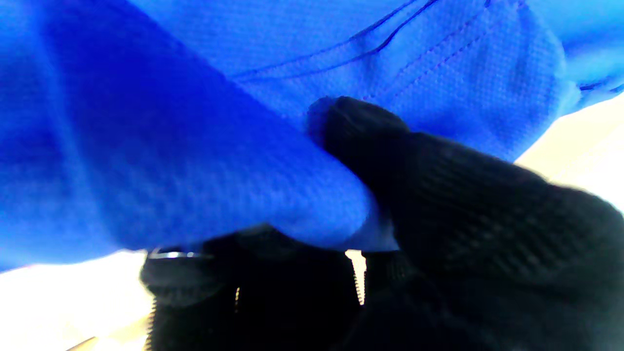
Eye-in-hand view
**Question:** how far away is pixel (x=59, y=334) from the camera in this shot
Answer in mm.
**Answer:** Around 222 millimeters

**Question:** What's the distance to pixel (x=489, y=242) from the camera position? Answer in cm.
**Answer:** Around 5.2 centimeters

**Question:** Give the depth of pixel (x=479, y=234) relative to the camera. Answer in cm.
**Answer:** Around 5.2 centimeters

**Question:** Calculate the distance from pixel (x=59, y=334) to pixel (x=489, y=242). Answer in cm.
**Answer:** Around 32.7 centimeters

